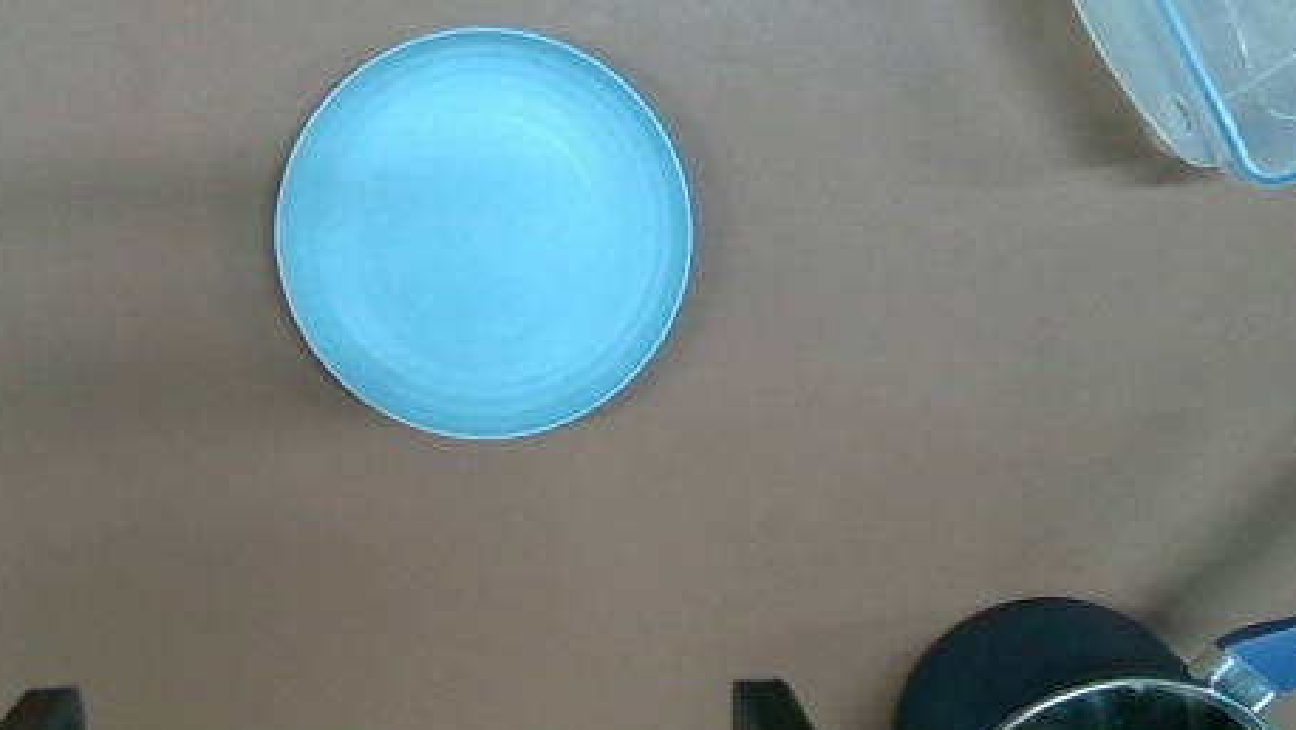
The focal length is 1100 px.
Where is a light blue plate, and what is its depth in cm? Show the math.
Location: (482, 202)
Endpoints: (278, 233), (691, 233)
Size in the image = 691 - 278 = 413 px
True size ≈ 20.1 cm
Distance from the camera = focal length · true size / size in the image = 1100 · 20.1 / 413 = 53.5 cm
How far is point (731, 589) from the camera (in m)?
0.583
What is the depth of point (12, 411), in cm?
57.1
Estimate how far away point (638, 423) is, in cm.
56.4
